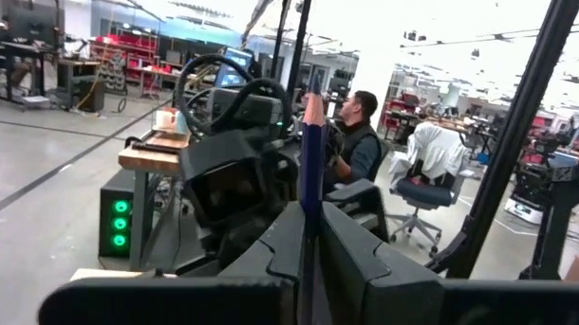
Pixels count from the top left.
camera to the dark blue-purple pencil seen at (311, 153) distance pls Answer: The dark blue-purple pencil seen at (311, 153) sits about 9.7 centimeters away.
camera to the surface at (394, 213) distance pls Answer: The surface at (394, 213) sits about 346.9 centimeters away.
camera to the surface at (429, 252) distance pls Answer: The surface at (429, 252) sits about 289.8 centimeters away.
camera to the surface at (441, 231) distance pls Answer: The surface at (441, 231) sits about 309.6 centimeters away.
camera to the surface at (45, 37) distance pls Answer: The surface at (45, 37) sits about 513.5 centimeters away.
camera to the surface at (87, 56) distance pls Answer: The surface at (87, 56) sits about 551.0 centimeters away.
